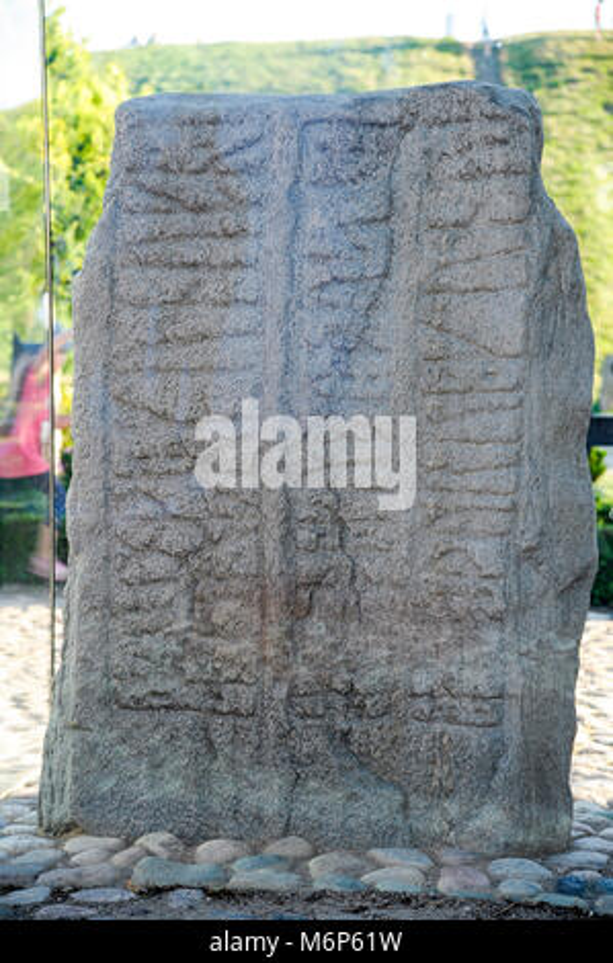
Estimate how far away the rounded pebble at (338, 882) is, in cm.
321.3
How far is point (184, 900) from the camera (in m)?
3.131
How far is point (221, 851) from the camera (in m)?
3.434
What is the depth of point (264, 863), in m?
3.346
